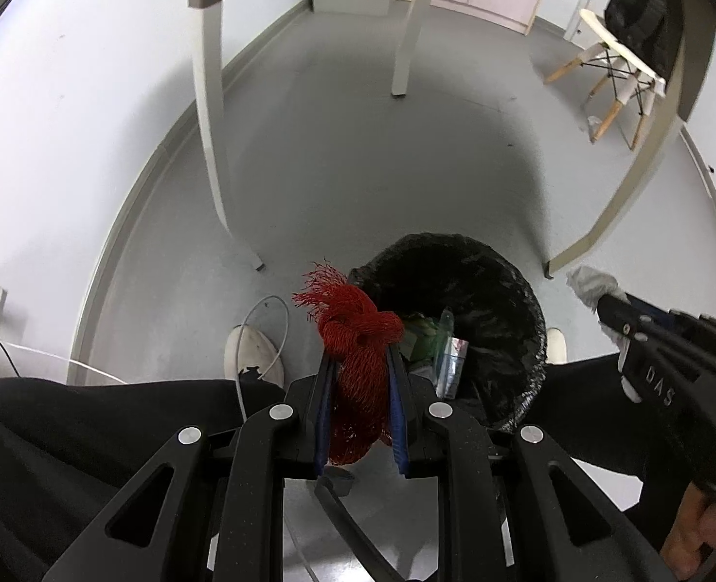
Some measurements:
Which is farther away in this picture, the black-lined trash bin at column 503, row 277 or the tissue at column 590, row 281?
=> Looks like the black-lined trash bin.
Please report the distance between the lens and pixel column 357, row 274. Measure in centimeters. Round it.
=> Its depth is about 32 cm.
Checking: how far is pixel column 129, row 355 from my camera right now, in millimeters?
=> It's about 498 mm away.
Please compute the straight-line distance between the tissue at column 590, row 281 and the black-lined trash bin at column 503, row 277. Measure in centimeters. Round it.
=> That's roughly 20 cm.
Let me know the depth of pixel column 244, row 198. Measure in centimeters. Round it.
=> Looks like 62 cm.
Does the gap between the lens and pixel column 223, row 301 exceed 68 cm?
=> No.
